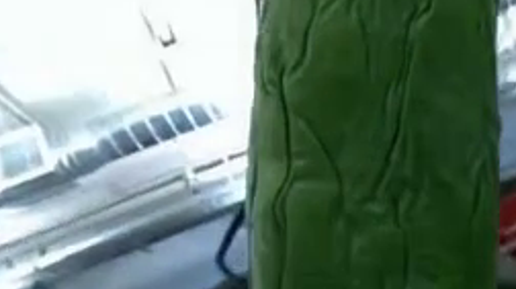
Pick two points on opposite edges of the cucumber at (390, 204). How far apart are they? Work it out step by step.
True span ≈ 3.1 cm
Edge pixels: (246, 205), (496, 204)
Apparent span = √((496 - 246)² + (205 - 204)²) = 250 px
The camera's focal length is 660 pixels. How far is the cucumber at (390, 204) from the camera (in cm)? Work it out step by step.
Depth = focal length · true span / apparent span = 660 · 3.1 / 250 = 8.2 cm
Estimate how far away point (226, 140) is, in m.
4.641
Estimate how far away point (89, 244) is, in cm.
486.6
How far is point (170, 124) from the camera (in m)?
4.323
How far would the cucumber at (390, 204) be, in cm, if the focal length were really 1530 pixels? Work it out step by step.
Depth = focal length · true span / apparent span = 1530 · 3.1 / 250 = 19.0 cm
